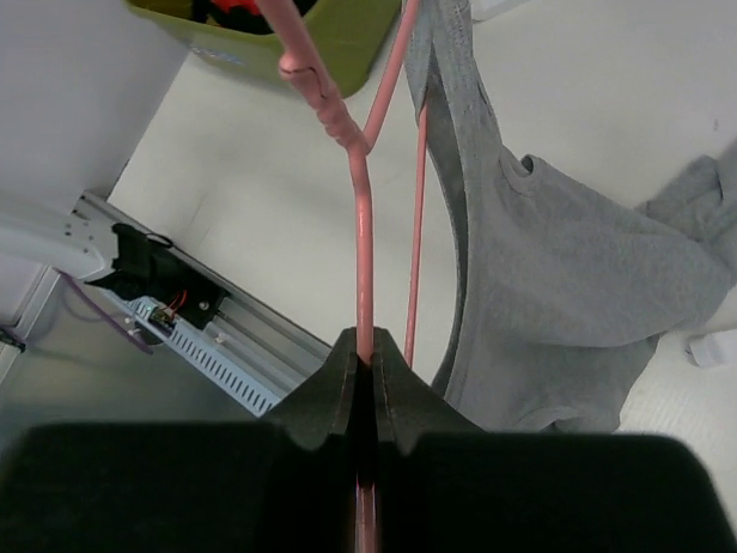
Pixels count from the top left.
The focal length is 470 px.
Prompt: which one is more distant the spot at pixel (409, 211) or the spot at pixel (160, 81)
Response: The spot at pixel (160, 81).

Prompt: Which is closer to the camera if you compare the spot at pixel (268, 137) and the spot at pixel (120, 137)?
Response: The spot at pixel (268, 137).

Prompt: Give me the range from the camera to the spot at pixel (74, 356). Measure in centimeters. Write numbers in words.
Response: Seventy-eight centimetres.

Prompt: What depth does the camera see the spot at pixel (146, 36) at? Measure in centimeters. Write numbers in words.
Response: Eighty-three centimetres.

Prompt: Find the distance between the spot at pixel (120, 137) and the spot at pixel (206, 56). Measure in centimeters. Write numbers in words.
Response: Twenty-five centimetres.

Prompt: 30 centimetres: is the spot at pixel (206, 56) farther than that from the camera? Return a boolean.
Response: True

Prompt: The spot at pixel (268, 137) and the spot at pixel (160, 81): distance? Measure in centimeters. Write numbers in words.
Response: Thirty-three centimetres.

